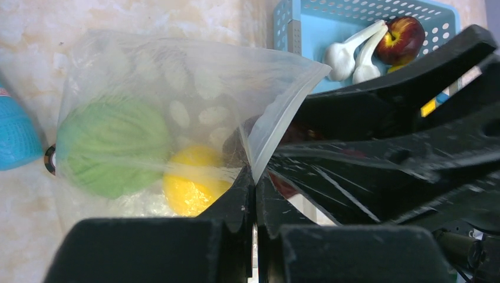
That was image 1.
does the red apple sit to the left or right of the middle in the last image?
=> right
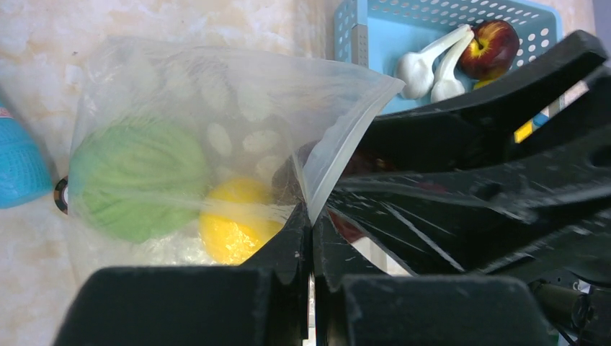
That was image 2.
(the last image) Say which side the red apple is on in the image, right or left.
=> right
